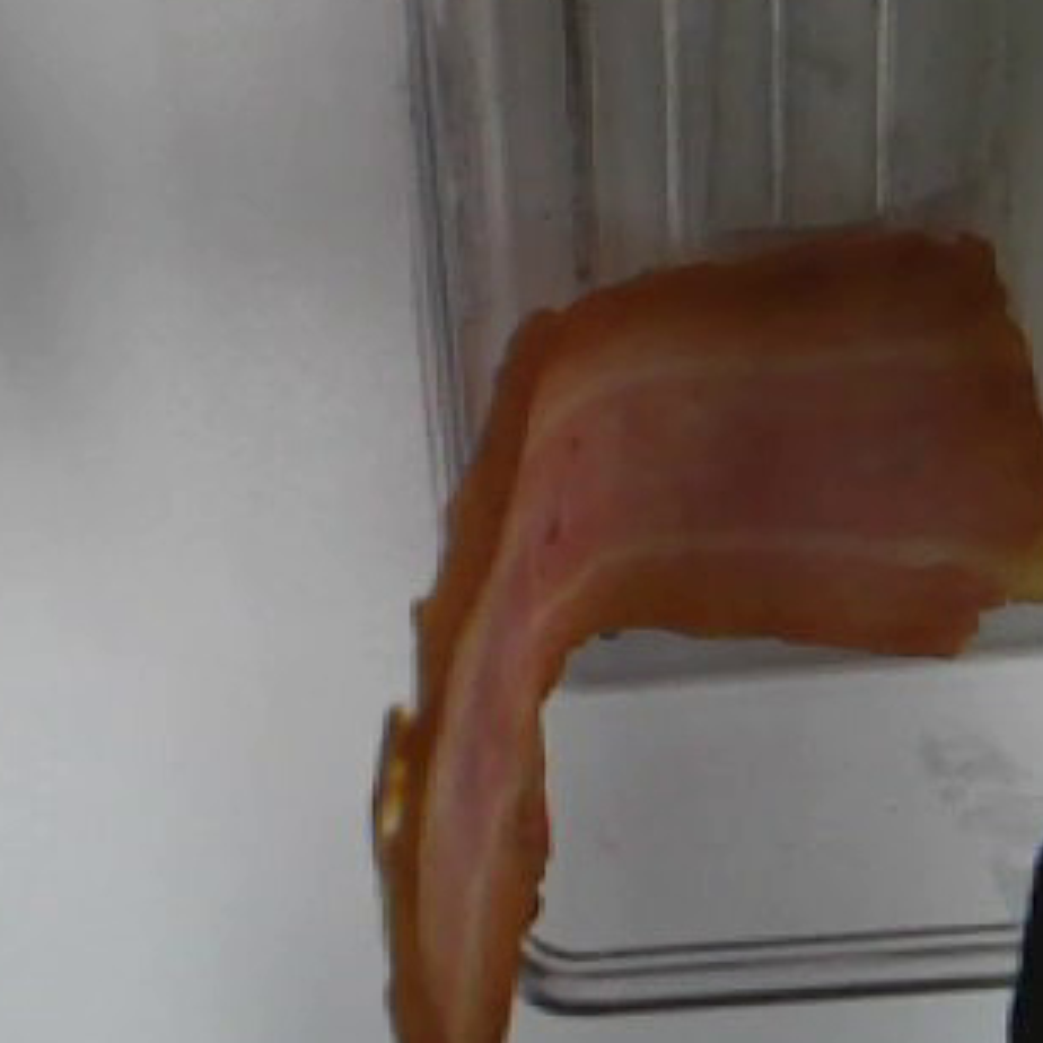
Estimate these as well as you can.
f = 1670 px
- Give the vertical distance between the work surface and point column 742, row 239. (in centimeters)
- 0.0cm
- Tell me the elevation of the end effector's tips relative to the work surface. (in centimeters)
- 8.4cm
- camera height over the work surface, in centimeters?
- 18.4cm
